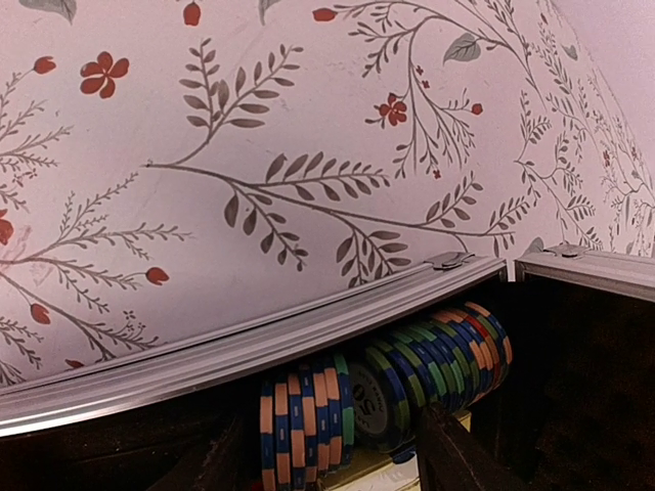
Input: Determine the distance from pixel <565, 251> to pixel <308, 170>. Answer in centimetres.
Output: 10.1
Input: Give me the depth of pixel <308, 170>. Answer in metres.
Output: 0.119
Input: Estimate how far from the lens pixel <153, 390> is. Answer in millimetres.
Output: 73
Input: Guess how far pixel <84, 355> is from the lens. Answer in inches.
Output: 3.6
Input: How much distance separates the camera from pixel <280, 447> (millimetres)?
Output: 77
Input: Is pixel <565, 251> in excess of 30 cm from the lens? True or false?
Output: false
